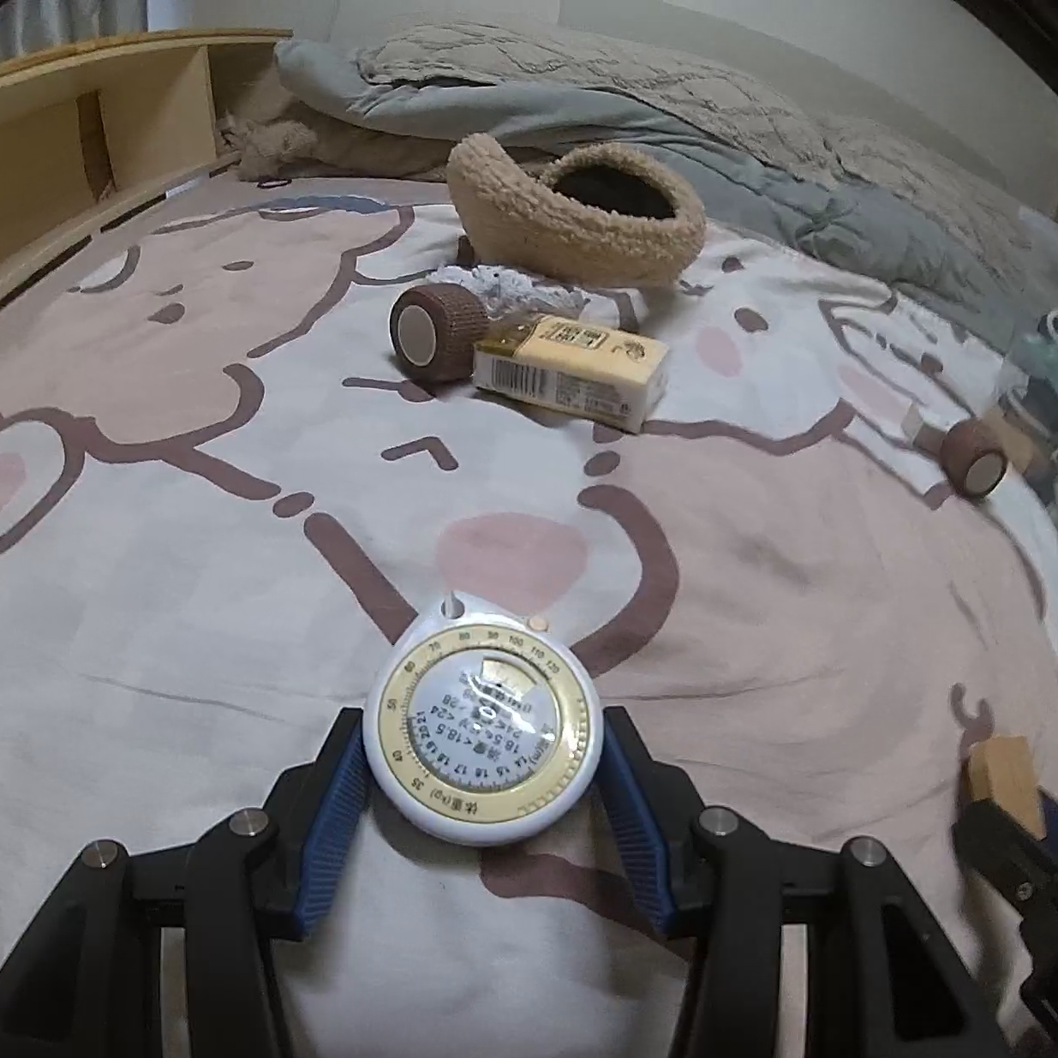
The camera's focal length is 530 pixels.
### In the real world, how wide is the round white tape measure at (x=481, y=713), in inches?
Something like 1.9 inches.

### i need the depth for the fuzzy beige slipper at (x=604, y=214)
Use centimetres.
I'd estimate 20.2 centimetres.

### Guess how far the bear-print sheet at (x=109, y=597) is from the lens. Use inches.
The camera is 5.4 inches from the bear-print sheet at (x=109, y=597).

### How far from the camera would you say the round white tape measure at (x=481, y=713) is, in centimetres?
Close to 10.6 centimetres.

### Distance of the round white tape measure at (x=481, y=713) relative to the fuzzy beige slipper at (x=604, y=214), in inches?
Close to 9.2 inches.

